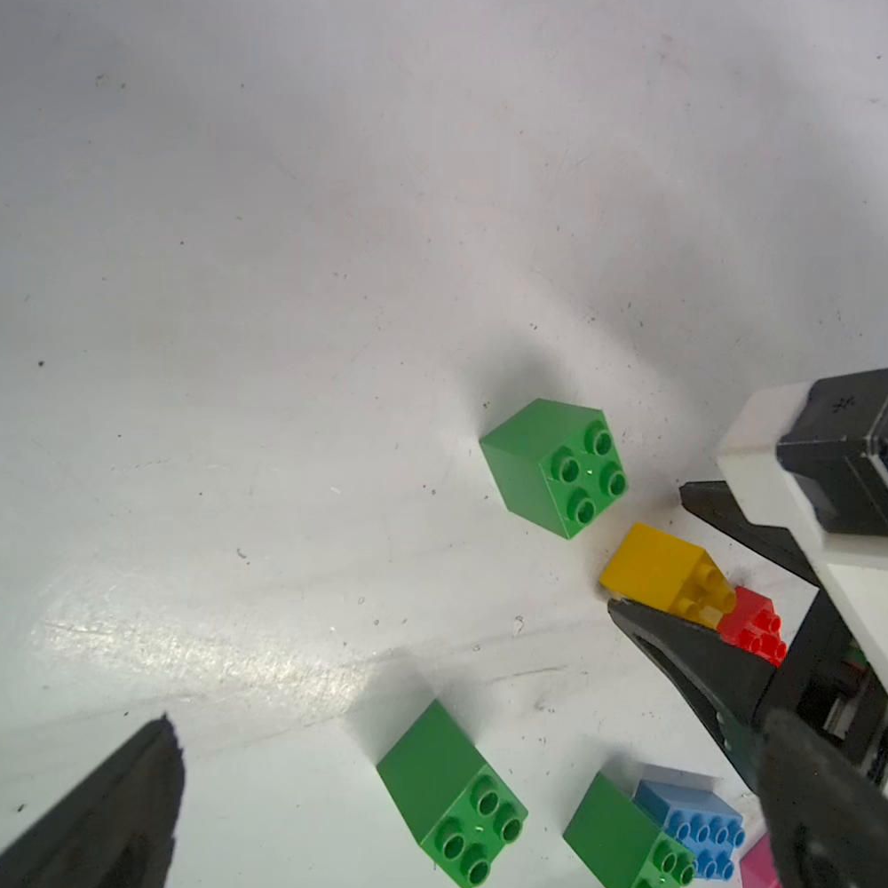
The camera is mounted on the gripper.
Between the yellow cube at pixel (660,571) and the green cube at pixel (458,808), which has the larger pixel column number, counting from the image's left edge: the yellow cube at pixel (660,571) or the green cube at pixel (458,808)?
=> the yellow cube
If you're looking at the yellow cube at pixel (660,571) in the image and want to look at the green cube at pixel (458,808) next, which way do you shift your gaze, left or right?
=> left
